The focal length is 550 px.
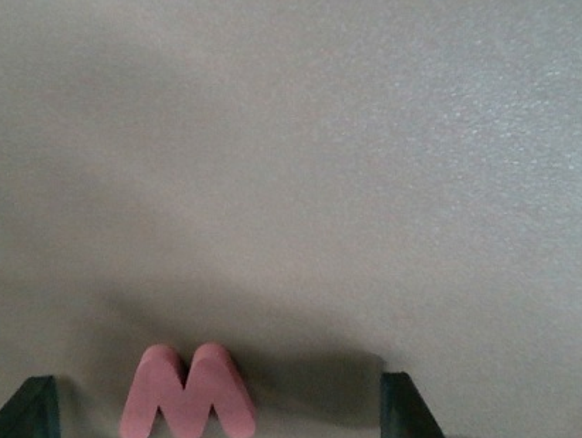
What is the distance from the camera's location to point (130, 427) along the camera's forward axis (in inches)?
5.71

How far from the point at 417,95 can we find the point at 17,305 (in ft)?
0.396

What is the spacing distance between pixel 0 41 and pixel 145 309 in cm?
8.0

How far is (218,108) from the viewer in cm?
14.0

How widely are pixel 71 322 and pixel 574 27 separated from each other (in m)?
0.153

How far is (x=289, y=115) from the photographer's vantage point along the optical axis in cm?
14.1

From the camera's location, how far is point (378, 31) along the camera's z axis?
5.45 inches

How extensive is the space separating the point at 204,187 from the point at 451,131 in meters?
0.066

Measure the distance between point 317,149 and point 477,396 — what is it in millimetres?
82

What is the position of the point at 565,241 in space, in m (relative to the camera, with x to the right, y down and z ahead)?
(0.073, 0.006, 0.152)

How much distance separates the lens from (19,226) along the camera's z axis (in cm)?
14.2

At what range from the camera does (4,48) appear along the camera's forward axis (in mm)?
134

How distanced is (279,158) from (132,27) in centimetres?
5.0

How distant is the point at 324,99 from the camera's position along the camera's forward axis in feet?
0.463

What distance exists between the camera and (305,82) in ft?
0.459

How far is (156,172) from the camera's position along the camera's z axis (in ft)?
0.465

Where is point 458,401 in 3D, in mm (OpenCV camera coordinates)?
(46, 50, 158)

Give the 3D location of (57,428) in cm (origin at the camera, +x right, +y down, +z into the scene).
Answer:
(-6.3, 5.6, 14.7)
